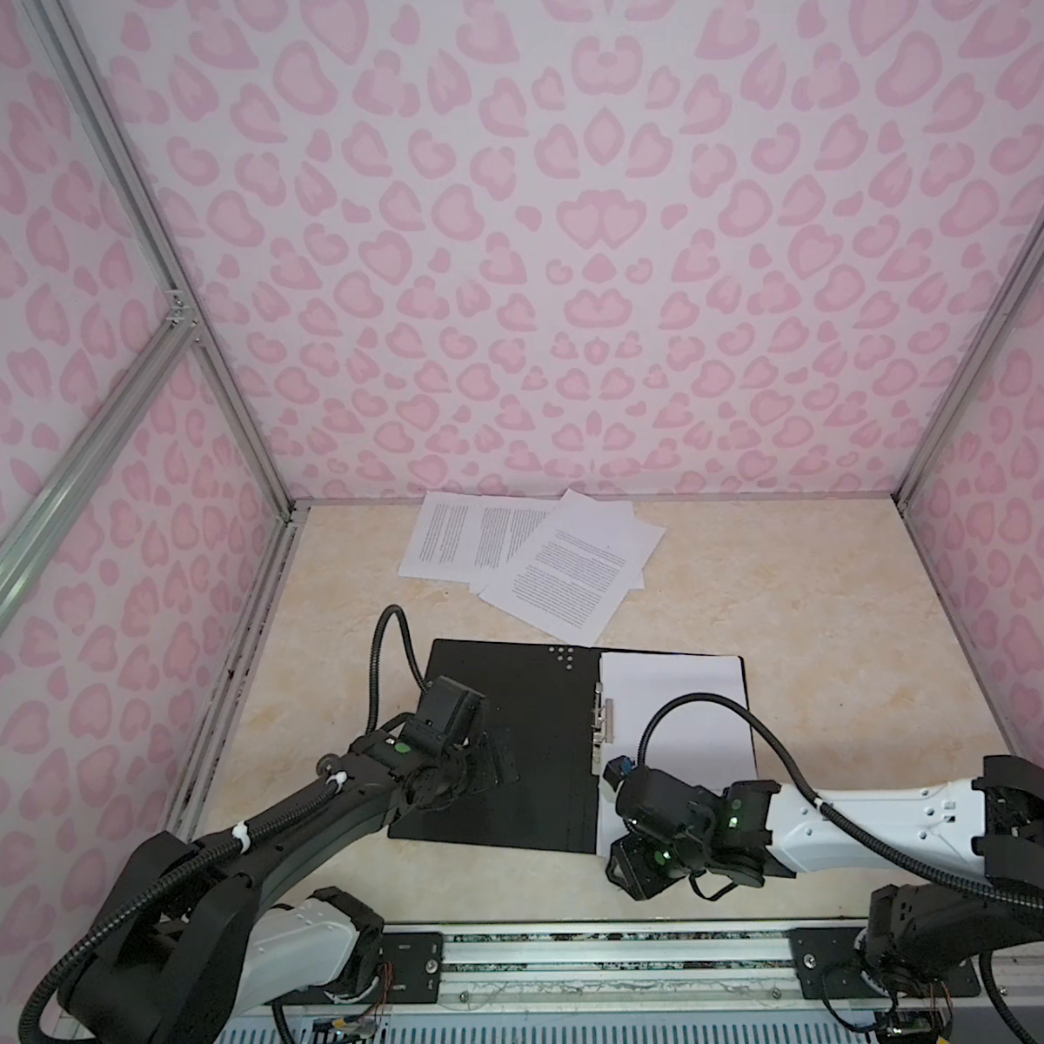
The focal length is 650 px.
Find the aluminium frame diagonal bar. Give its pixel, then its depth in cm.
(177, 331), 90.6 cm
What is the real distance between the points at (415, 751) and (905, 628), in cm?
81.5
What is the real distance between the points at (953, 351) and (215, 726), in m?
1.290
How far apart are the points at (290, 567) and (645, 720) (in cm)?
71.2
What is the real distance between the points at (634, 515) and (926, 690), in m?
0.547
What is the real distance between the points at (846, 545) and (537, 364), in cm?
63.7
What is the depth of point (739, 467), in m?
1.224
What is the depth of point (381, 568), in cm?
113.8
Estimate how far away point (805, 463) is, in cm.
121.5
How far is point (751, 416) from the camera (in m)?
1.135
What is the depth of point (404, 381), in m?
1.077
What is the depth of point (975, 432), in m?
1.071
